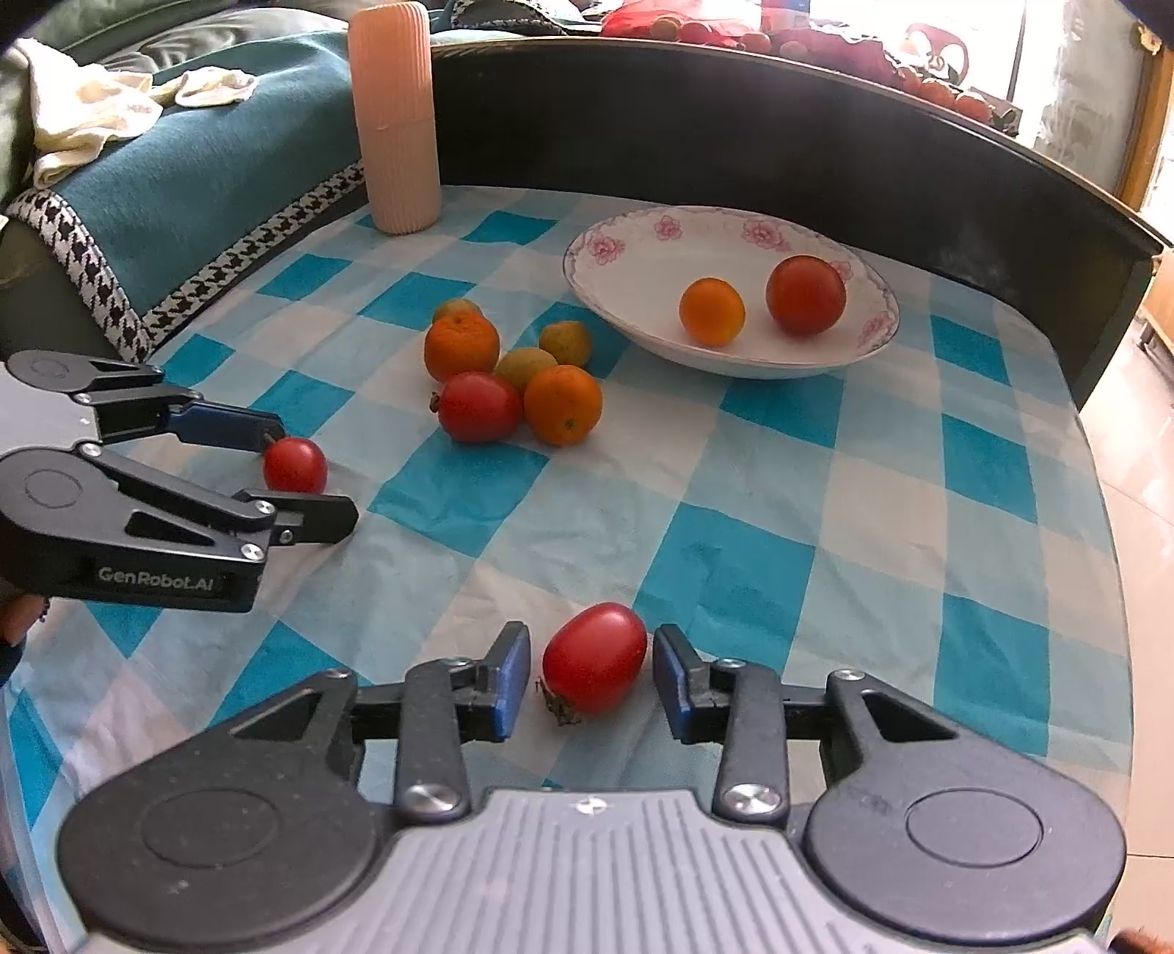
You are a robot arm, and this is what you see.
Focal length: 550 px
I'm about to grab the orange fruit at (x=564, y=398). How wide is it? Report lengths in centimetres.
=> 3 centimetres
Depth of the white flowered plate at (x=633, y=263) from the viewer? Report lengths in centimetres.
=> 31 centimetres
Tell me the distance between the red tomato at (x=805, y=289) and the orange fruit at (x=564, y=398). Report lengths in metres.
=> 0.14 metres
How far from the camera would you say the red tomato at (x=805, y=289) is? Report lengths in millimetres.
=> 246 millimetres
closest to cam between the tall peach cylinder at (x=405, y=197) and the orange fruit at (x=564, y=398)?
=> the orange fruit
